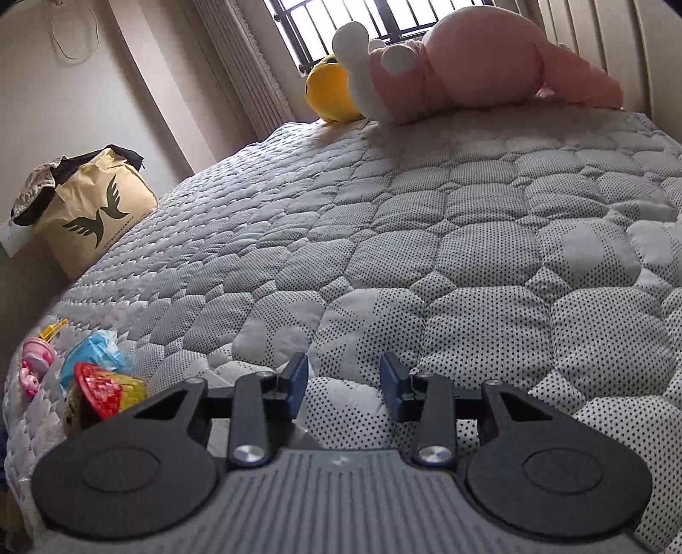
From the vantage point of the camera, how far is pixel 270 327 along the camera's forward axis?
21.7cm

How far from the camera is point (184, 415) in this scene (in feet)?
0.21

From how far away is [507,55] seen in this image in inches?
13.48

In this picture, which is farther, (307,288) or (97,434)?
(307,288)

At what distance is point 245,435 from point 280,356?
0.451ft

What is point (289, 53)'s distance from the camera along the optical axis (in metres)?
1.68

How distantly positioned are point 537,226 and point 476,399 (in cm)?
16.0

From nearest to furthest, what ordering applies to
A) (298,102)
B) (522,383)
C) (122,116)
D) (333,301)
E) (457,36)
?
(522,383)
(333,301)
(457,36)
(122,116)
(298,102)

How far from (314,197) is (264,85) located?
76.58 inches

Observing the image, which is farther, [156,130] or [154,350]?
[156,130]

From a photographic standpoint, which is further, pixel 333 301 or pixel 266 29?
pixel 266 29

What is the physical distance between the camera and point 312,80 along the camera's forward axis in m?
0.71

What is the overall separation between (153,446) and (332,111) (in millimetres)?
873

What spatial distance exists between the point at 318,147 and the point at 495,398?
0.69 m

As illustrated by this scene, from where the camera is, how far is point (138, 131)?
138.4cm

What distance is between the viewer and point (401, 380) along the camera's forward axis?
9.9cm

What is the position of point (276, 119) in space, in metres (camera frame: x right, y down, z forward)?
(-0.445, -1.160, 1.946)

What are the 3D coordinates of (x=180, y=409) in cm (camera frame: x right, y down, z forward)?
(-4.0, 3.0, 6.7)

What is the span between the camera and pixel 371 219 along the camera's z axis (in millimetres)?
288

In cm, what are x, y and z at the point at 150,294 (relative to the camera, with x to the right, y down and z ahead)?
(-26.5, 0.9, 38.5)

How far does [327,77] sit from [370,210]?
1.958 ft

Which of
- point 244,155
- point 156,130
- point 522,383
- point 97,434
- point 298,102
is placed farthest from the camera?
point 298,102

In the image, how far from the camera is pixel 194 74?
1.65 m
